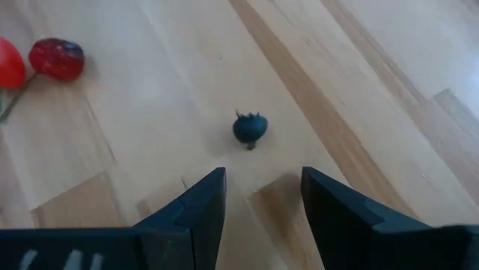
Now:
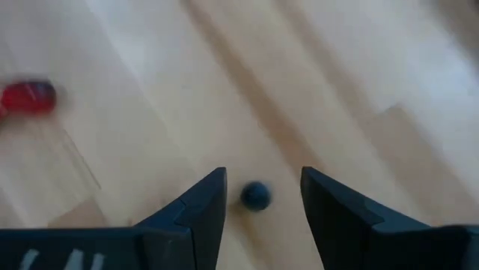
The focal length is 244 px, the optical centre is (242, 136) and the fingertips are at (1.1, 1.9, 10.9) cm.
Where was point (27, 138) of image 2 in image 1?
[48, 103]
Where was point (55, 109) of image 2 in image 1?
[81, 77]
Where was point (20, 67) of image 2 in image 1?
[53, 34]
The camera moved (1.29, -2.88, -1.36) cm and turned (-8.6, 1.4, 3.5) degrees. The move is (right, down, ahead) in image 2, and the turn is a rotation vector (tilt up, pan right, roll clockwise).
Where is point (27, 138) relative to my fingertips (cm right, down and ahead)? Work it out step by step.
Match in image 1: (48, 103)
Lens distortion: small
Corrected for the turn = (48, 103) rotated by (8.6, -1.4, -3.5) degrees = (29, 76)
Parallax in y = 76 - 138 = -62 px
Pixels from centre = 76 - 136 = -60 px
Depth = (focal length * move down - pixels from centre * move ahead) / parallax = (244 * (-2.88) - (-60) * (-1.36)) / (-62) = (-702.72 - 81.6) / (-62) = -784.32 / (-62) = 12.7 cm
Right of the camera ≈ -11.4 cm
Down from the camera ≈ 0.1 cm
From the fingertips = (right, down, depth) - fingertips = (-11.4, 0.1, 12.7) - (1.1, 1.9, 10.9) = (-12.5, -1.8, 1.8) cm
Between the fingers? no
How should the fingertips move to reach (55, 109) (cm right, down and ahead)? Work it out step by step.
Match in image 1: (81, 77)
Lens distortion: small
Corrected for the turn = (81, 77) rotated by (8.6, -1.4, -3.5) degrees = (60, 46)
Parallax in y = 46 - 109 = -63 px
Pixels from centre = 46 - 136 = -90 px
Depth = (focal length * move down - pixels from centre * move ahead) / parallax = (244 * (-2.88) - (-90) * (-1.36)) / (-63) = (-702.72 - 122.4) / (-63) = -825.12 / (-63) = 13.1 cm
Right of the camera ≈ -10.2 cm
Down from the camera ≈ -1.5 cm
From the fingertips = (right, down, depth) - fingertips = (-10.2, -1.5, 13.1) - (1.1, 1.9, 10.9) = (-11.3, -3.4, 2.2) cm
Between the fingers? no
